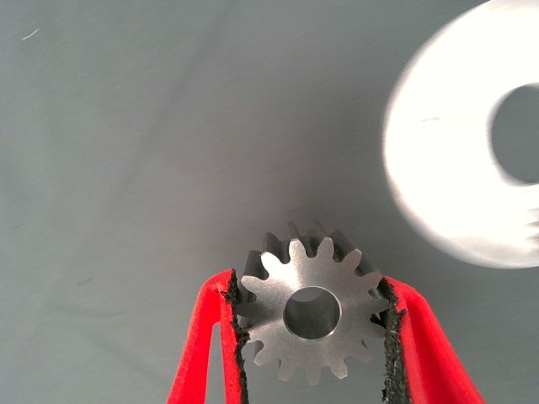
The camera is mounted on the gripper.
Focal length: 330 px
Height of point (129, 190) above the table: 0 centimeters
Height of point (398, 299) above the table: 10 centimeters
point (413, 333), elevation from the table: 11 centimeters
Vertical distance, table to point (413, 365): 11 centimeters
